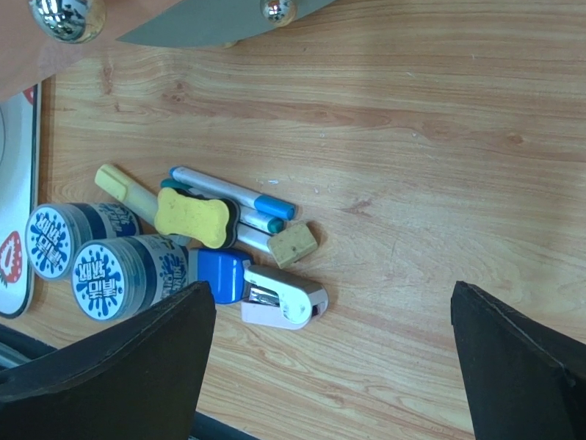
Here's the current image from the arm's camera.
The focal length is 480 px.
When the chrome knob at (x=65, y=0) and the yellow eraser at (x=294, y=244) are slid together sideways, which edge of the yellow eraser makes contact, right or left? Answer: left
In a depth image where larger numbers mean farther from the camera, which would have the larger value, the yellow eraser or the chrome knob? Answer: the yellow eraser
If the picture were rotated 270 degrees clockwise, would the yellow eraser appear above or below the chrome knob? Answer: above
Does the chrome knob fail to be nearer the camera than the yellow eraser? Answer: no
